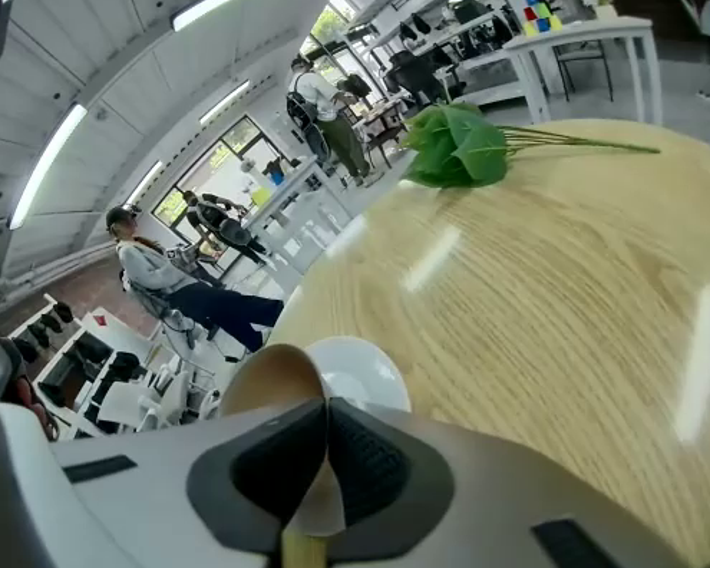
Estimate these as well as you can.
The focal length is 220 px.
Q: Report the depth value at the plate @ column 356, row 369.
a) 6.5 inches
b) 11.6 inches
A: a
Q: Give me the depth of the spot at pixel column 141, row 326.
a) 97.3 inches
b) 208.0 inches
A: a
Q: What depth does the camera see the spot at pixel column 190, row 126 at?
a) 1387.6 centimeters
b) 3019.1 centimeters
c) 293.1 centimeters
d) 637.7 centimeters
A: c
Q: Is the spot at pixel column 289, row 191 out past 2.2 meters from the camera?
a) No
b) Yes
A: a
